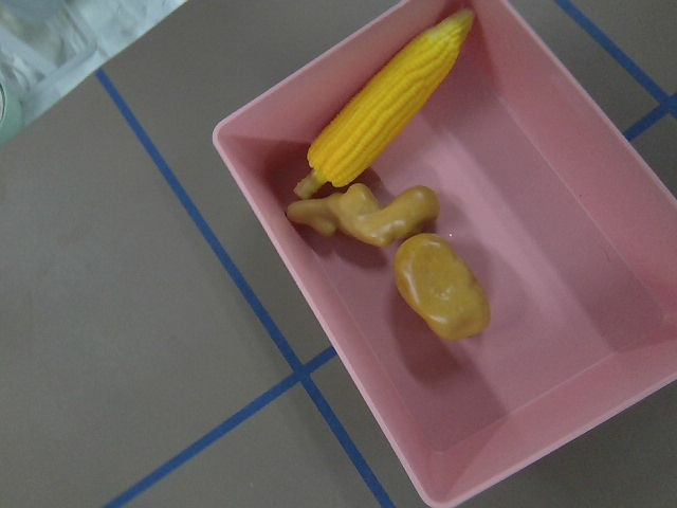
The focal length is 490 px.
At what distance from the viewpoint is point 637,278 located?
1.311 feet

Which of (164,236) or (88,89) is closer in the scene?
(164,236)

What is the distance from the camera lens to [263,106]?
0.382 meters

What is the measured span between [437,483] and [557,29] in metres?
0.404

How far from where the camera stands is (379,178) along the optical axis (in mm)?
452

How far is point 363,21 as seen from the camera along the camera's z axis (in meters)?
0.482

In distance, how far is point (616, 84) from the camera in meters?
0.431

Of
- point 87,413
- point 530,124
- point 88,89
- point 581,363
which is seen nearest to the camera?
point 581,363

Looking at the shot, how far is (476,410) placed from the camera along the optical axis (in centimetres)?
40.7

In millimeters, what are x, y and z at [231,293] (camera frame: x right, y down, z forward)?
(-101, 34, 462)

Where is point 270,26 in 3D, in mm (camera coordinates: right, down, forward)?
(-70, -236, 504)

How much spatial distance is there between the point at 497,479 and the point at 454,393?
4.27 inches

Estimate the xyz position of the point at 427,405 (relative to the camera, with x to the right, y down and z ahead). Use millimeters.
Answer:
(75, 125, 414)

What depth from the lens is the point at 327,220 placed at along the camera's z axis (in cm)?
43.4

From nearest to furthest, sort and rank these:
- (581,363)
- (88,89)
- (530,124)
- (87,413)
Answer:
(581,363) < (530,124) < (87,413) < (88,89)

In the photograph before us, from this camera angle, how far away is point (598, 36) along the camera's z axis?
1.447 feet

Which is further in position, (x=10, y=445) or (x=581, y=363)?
(x=10, y=445)

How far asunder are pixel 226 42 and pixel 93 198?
0.690 feet

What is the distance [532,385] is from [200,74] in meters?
0.432

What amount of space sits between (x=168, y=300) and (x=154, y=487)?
170 millimetres

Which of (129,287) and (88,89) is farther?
(88,89)

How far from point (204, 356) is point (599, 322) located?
34.4 cm

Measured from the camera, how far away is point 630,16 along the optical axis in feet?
1.441
